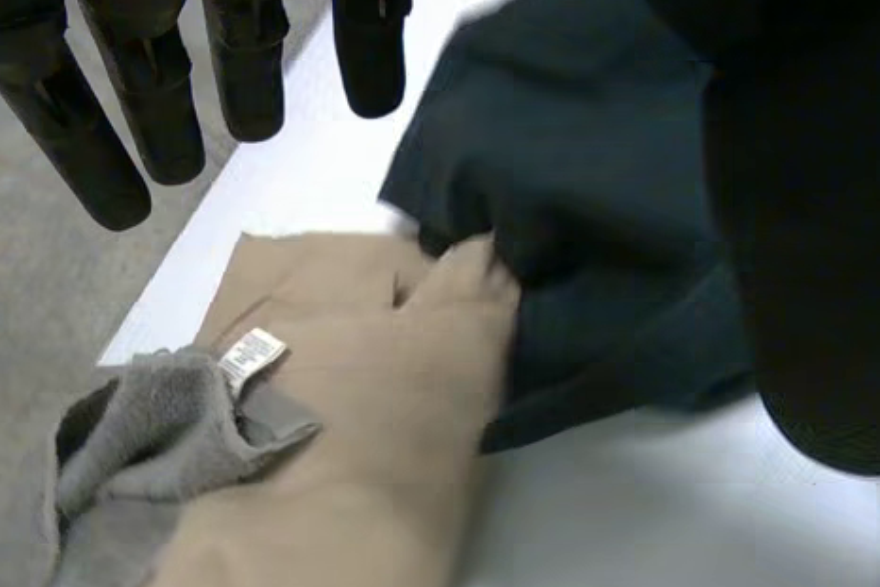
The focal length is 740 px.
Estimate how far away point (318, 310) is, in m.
0.387
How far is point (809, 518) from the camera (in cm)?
20.6
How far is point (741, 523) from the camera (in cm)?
21.7
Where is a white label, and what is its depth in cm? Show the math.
Position in the image: (255, 350)
Opposite edges: (226, 377), (275, 335)
Apparent span = sqrt((275 - 226)^2 + (377 - 335)^2) = 65 px
Physical span: about 3.2 cm
Distance from the camera = focal length * physical span / apparent span = 740 * 3.2 / 65 = 36.4 cm
